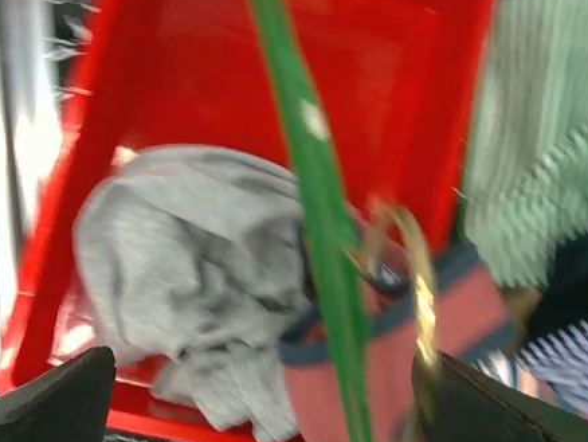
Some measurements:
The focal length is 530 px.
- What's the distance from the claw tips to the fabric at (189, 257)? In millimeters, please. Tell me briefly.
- The fabric at (189, 257) sits 246 mm from the gripper's fingertips.
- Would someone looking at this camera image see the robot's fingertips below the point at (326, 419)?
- No.
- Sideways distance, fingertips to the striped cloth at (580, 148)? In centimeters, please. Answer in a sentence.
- The left/right displacement of the striped cloth at (580, 148) relative to the tool tip is 28.0 cm to the right.
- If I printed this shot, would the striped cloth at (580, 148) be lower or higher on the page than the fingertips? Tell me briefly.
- In the shot, the striped cloth at (580, 148) appears higher than the fingertips.
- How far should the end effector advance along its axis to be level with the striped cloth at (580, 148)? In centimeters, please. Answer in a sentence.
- Only counting the approach direction, the striped cloth at (580, 148) is forward of the fingertip plane by 31.1 cm.
